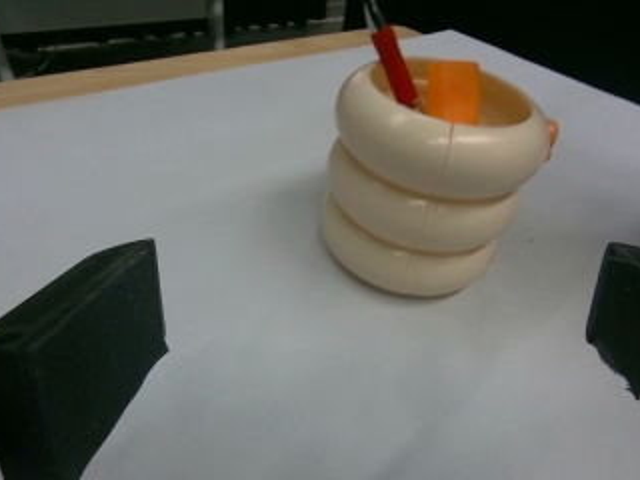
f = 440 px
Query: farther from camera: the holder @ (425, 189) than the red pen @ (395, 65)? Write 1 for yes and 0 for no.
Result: 0
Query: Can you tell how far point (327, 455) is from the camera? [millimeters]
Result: about 170 mm
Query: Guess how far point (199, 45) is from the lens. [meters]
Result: about 2.050 m
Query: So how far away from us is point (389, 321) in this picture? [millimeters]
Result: about 223 mm
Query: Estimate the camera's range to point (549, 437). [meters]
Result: about 0.185 m
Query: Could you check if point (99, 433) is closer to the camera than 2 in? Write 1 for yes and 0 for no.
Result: 0
